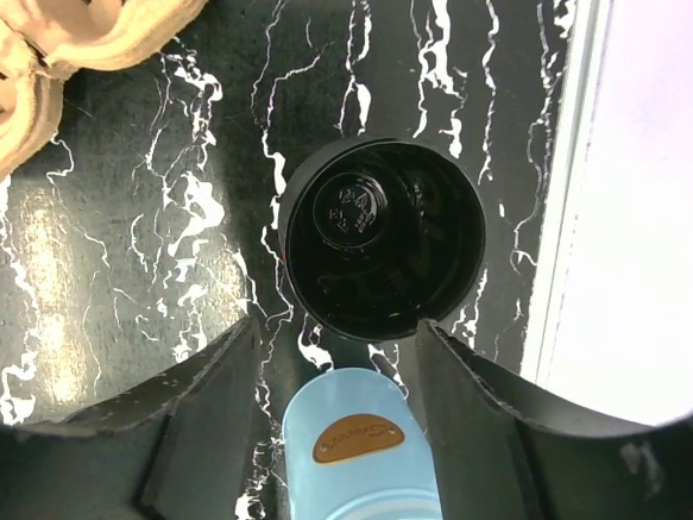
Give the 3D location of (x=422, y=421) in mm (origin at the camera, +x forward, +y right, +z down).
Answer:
(391, 64, 137)

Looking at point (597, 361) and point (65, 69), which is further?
point (597, 361)

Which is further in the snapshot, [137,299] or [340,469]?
[137,299]

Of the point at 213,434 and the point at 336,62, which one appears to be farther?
the point at 336,62

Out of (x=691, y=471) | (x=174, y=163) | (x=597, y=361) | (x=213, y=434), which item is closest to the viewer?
(x=691, y=471)

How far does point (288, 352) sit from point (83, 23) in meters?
0.246

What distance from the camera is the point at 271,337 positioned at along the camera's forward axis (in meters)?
0.352

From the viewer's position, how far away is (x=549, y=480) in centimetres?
5.5

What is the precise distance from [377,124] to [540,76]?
0.126 m

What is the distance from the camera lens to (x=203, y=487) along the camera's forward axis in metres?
0.089

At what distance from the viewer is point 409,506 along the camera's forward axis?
0.756ft

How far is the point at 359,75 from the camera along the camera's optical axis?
0.316 metres

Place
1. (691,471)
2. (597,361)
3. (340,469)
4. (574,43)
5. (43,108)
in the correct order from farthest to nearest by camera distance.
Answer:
(597,361), (574,43), (340,469), (43,108), (691,471)

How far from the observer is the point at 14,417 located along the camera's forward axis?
0.332 meters

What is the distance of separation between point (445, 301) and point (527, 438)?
15.3cm

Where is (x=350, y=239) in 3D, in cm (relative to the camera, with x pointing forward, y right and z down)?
(29.2, 0.2, -1.3)

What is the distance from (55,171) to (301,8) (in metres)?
0.190

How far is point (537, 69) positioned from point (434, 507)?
297mm

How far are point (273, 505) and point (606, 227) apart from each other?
36.0 cm

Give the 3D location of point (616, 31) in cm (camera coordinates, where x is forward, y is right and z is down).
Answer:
(34.9, 20.2, -17.1)

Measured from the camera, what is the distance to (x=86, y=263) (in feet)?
1.030

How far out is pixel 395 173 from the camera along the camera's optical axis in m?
0.259

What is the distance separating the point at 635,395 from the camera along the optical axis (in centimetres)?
35.1
